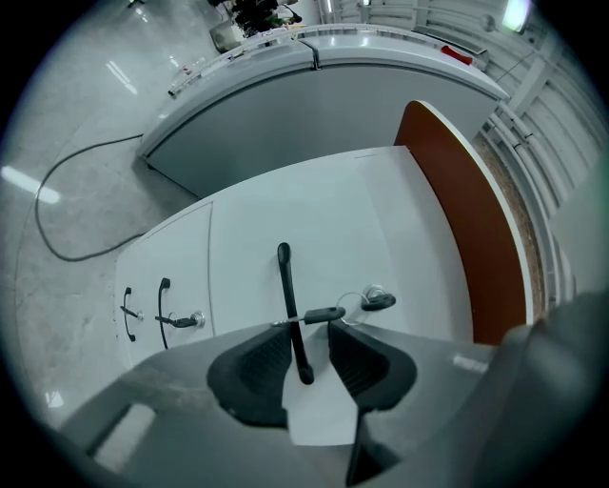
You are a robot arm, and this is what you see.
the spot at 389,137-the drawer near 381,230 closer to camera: the drawer near 381,230
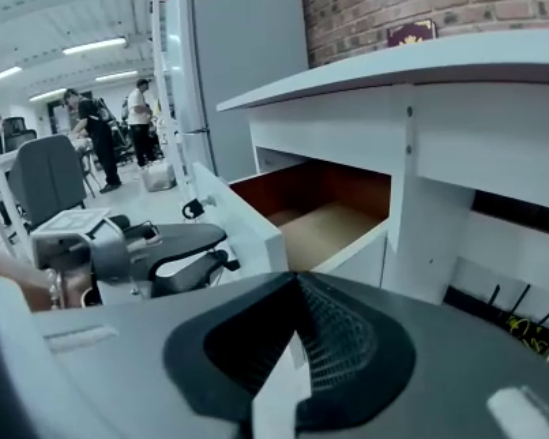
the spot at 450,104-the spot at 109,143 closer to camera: the spot at 450,104
